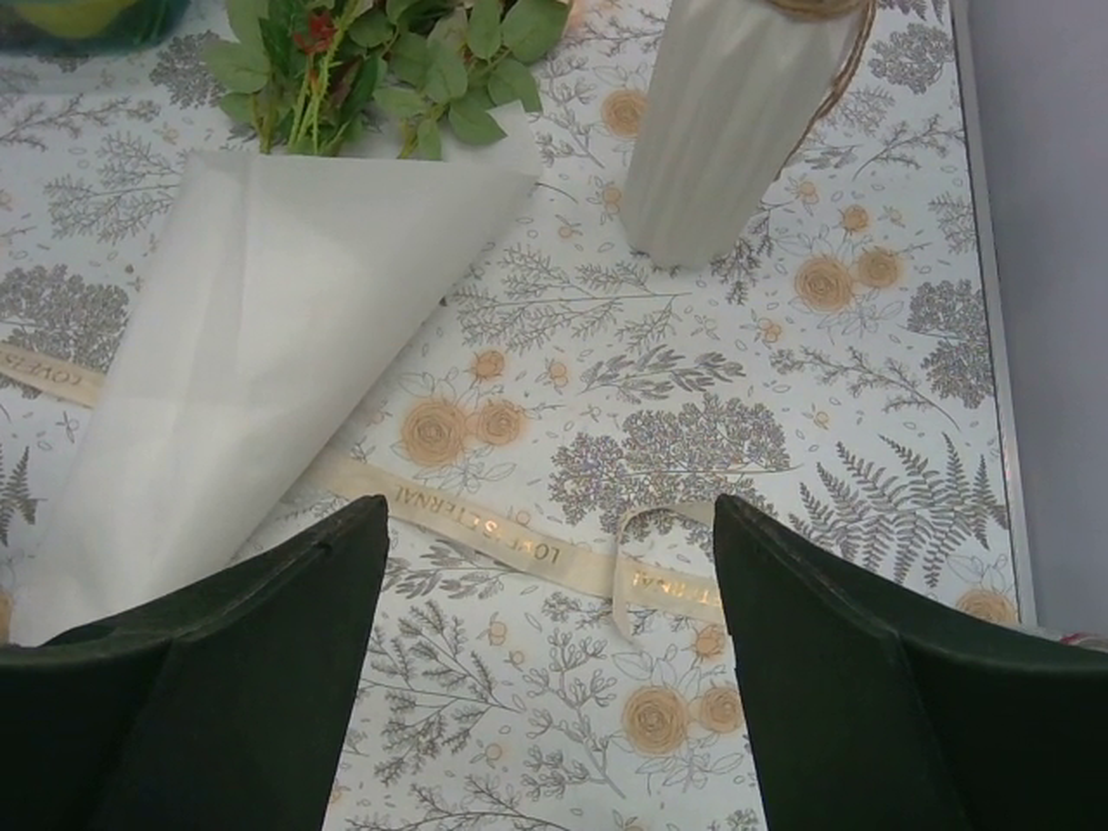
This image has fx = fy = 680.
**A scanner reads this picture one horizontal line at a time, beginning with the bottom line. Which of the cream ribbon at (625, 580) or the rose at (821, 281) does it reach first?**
the cream ribbon

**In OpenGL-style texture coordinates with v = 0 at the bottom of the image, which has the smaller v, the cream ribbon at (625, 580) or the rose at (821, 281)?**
the cream ribbon

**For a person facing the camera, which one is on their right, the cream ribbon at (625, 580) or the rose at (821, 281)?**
the cream ribbon

